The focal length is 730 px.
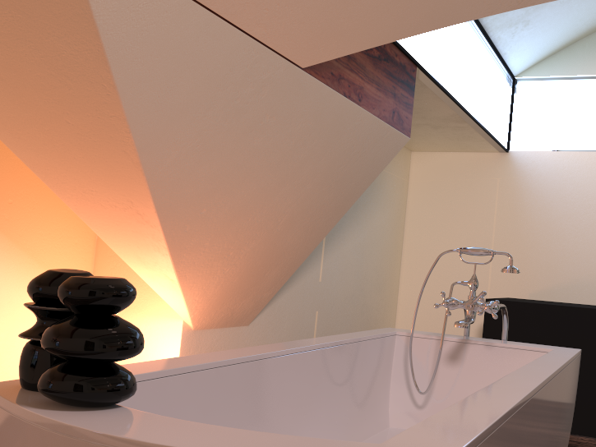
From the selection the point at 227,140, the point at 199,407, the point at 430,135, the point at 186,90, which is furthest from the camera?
the point at 430,135

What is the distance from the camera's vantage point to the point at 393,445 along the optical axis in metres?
1.03

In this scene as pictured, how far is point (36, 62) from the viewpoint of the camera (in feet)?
6.41

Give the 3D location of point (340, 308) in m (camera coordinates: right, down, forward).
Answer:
(0.29, 0.58, 4.93)

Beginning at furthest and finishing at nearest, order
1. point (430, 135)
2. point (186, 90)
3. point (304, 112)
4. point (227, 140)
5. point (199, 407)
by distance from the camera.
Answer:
point (430, 135)
point (304, 112)
point (227, 140)
point (186, 90)
point (199, 407)

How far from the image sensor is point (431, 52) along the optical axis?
3900 millimetres

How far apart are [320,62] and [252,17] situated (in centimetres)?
44

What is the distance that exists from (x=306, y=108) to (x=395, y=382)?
1.15 metres

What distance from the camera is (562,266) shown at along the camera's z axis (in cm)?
544

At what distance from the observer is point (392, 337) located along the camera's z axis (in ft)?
9.58

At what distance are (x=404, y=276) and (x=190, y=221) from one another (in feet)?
11.8

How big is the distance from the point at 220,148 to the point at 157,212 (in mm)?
303

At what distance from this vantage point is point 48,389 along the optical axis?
43.6 inches

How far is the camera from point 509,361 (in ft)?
9.01

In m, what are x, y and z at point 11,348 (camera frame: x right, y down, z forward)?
(-1.22, 0.54, 3.16)

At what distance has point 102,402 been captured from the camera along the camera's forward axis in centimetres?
113

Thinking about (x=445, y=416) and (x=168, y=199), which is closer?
(x=445, y=416)

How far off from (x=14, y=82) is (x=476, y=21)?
329 centimetres

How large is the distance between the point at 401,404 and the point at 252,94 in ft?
4.45

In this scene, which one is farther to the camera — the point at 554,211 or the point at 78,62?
the point at 554,211

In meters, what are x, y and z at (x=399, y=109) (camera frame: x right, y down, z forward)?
(0.47, -0.53, 3.38)

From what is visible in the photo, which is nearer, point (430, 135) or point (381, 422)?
point (381, 422)

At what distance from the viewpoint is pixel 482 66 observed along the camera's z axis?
4.98 meters
